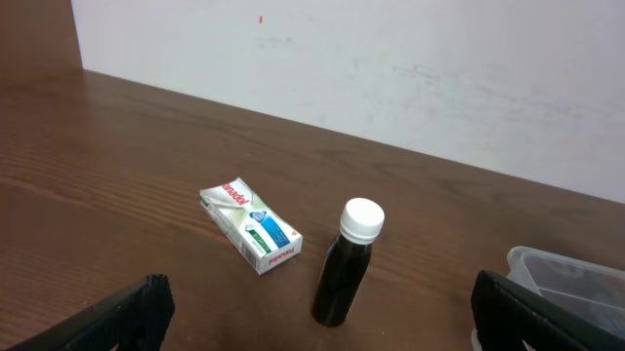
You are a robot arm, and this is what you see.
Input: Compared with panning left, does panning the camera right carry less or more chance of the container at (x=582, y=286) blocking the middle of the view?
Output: more
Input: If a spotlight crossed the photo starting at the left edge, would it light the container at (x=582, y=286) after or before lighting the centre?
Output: after
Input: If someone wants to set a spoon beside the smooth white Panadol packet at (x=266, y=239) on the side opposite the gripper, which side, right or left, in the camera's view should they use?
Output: left
